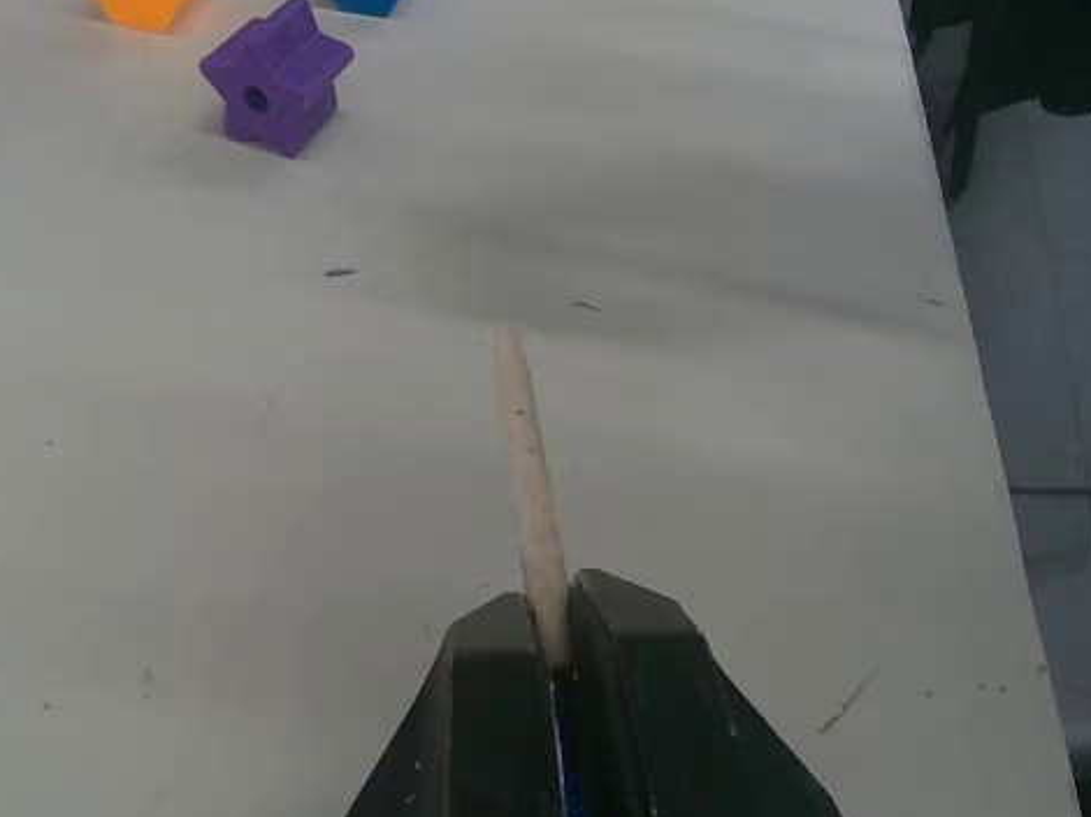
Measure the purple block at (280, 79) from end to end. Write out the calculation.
Physical span ≈ 3.9 cm
Edge pixels: (224, 131), (329, 36)
Span in pixels = √((329 − 224)² + (131 − 36)²) = 142 px
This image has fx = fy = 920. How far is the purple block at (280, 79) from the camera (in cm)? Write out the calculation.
Depth = focal length × physical span ÷ span in pixels = 920 × 3.9 ÷ 142 = 25.3 cm
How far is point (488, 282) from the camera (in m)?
0.23
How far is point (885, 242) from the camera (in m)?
0.26
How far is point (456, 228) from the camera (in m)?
0.24
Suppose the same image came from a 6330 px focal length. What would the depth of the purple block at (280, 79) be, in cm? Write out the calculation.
Depth = focal length × physical span ÷ span in pixels = 6330 × 3.9 ÷ 142 = 173.9 cm
